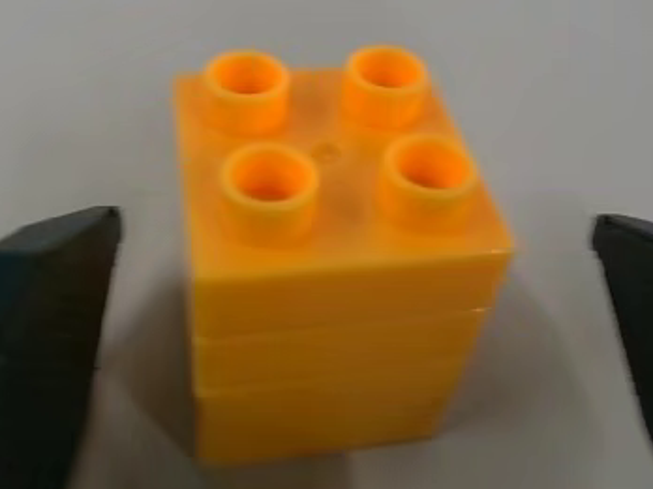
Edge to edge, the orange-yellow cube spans 3 cm.
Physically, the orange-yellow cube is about 5 cm in length.
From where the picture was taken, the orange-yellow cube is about 8 cm away.
